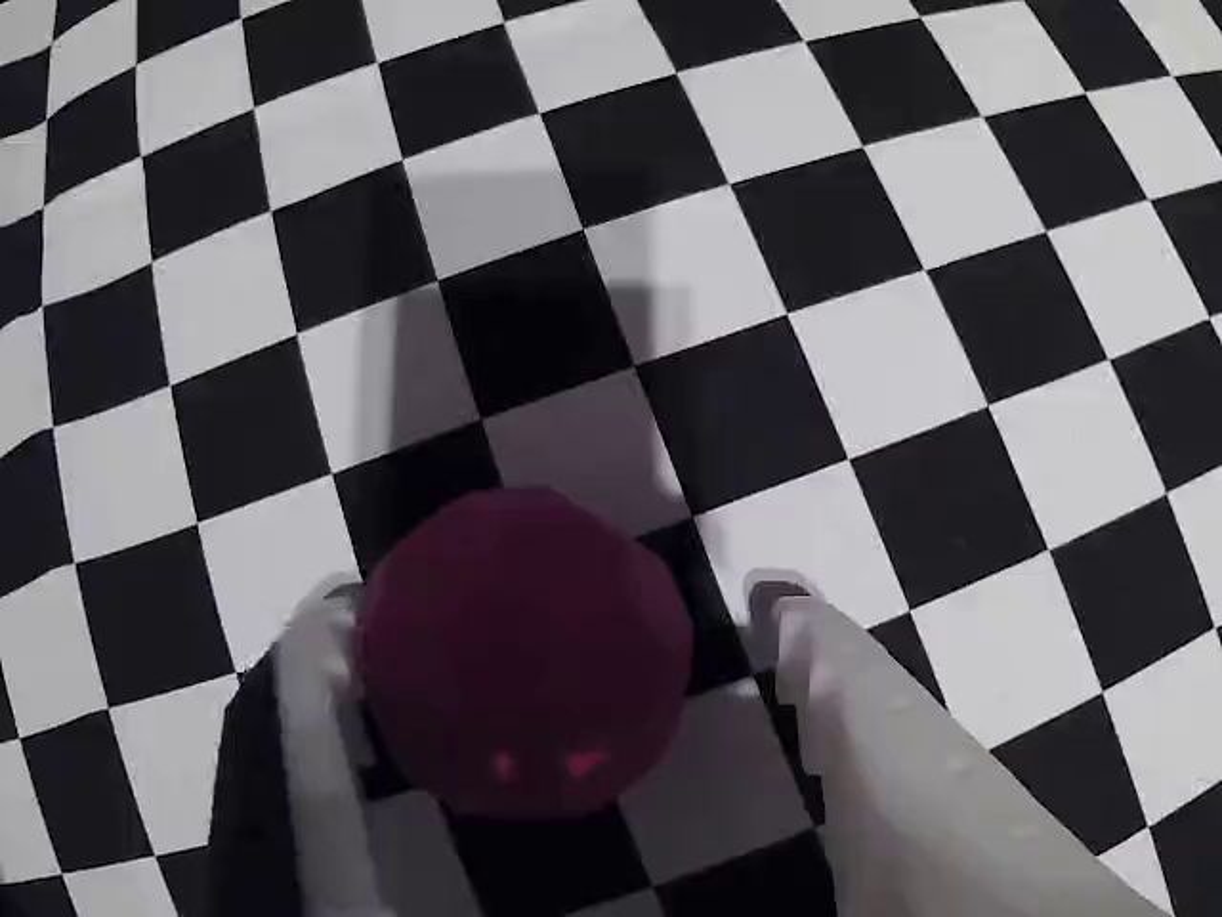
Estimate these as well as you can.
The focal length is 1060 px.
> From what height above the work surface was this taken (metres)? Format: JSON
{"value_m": 0.124}
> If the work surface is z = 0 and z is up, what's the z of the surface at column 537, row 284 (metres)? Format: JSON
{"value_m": 0.000}
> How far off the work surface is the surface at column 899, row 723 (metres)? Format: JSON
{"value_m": 0.032}
